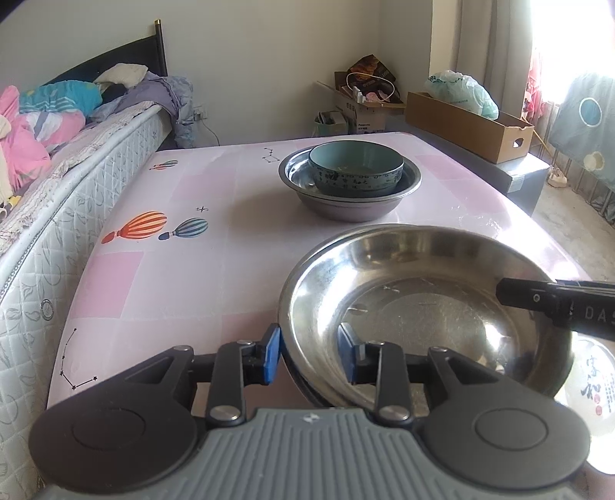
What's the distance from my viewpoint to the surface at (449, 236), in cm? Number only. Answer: 21.9
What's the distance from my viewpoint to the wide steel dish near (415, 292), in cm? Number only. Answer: 21.3
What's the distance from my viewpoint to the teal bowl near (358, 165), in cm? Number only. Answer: 36.2
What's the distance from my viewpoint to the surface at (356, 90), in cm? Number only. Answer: 135.3
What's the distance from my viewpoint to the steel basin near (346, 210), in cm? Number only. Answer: 29.1
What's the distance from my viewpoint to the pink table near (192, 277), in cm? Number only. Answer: 26.5
